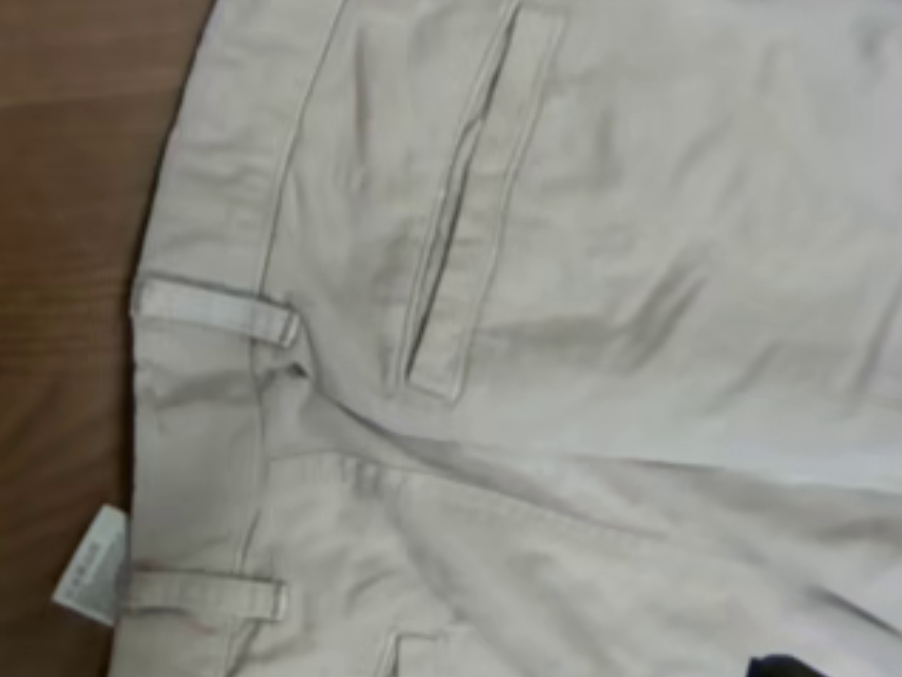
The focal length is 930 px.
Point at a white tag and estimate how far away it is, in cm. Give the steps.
Pixel: (86, 590)
Edge pixels: (82, 611), (126, 522)
Span in the image = √((126 − 82)² + (611 − 522)²) = 99 px
Real span ≈ 3.4 cm
Depth = focal length × real span ÷ span in the image = 930 × 3.4 ÷ 99 = 31.9 cm
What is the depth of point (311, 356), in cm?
32.3
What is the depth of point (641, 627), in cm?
35.3
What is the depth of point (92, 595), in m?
0.317
